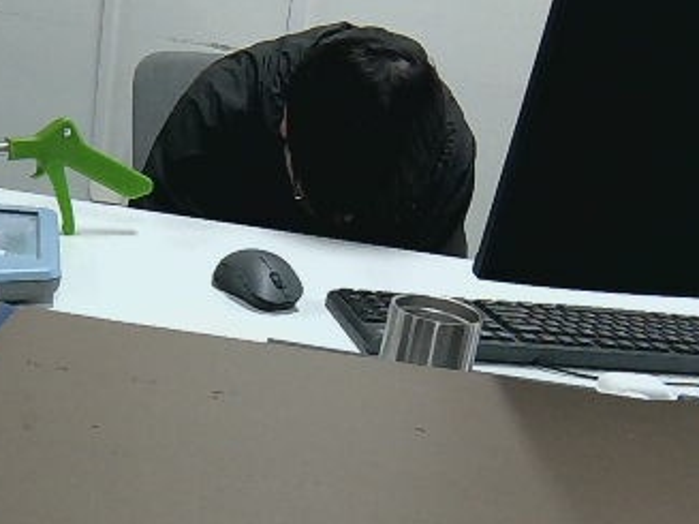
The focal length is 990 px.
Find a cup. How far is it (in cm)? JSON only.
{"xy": [430, 330], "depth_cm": 59.0}
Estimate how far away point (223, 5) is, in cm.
228.5
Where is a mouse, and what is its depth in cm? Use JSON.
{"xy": [259, 279], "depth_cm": 95.0}
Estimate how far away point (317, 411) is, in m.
0.484
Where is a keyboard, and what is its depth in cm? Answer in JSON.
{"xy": [563, 336], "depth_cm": 93.4}
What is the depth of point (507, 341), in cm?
90.6
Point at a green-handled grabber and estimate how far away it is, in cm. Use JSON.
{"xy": [58, 148], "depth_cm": 103.2}
